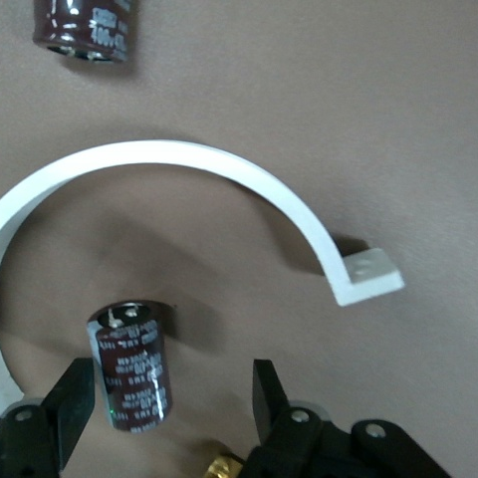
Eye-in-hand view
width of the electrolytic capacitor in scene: 2.7 cm
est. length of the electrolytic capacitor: 5.2 cm
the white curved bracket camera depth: 13.4 cm
